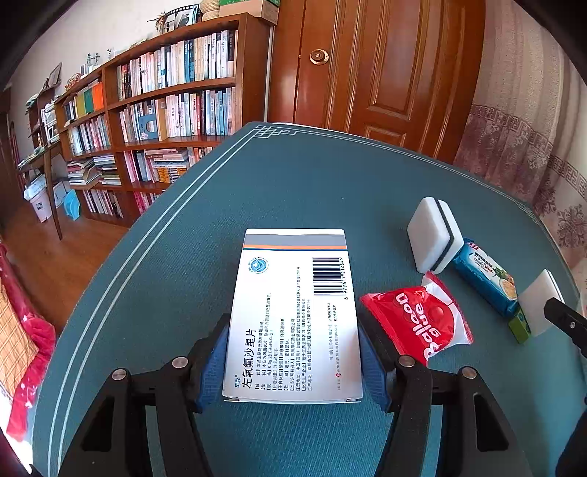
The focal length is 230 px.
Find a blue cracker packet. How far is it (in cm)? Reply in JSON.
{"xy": [484, 279], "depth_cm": 14.9}
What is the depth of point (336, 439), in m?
0.094
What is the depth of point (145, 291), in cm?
14.5
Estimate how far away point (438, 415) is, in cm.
9.8
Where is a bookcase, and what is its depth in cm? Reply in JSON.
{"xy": [165, 110], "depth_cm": 71.7}
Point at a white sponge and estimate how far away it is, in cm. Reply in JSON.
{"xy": [433, 235], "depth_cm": 15.4}
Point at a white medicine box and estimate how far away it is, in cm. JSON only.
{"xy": [294, 294], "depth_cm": 11.4}
